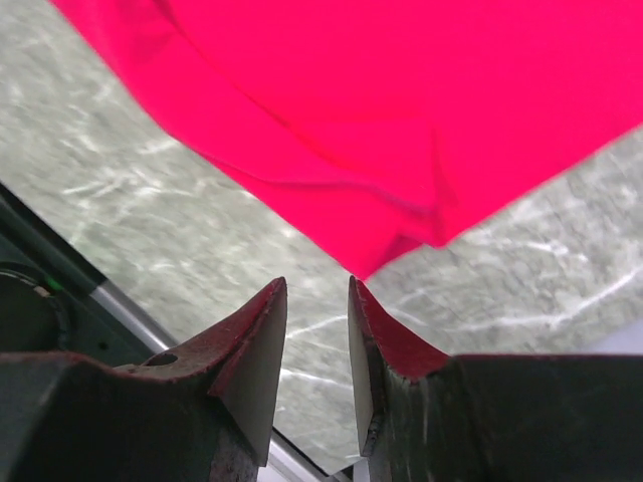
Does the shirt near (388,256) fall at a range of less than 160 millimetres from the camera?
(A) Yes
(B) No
(B)
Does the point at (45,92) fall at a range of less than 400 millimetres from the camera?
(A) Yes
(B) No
(A)
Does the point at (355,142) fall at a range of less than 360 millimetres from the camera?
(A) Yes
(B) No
(A)
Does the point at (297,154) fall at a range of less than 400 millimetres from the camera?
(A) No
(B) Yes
(B)
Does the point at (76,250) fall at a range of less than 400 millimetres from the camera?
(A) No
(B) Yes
(B)
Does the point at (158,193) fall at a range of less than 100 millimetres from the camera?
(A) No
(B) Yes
(A)
